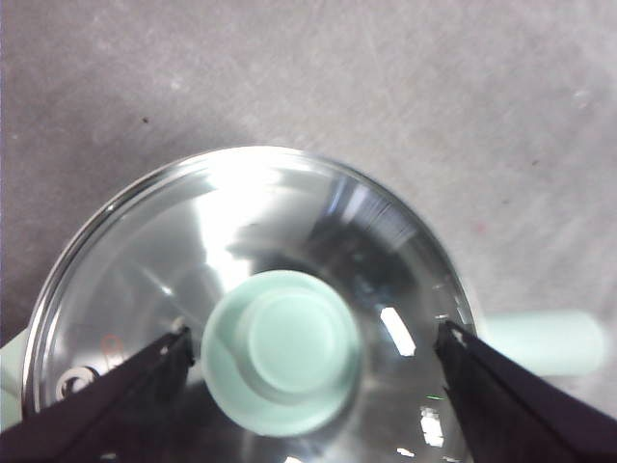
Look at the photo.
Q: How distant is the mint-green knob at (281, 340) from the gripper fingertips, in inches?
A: Close to 0.5in.
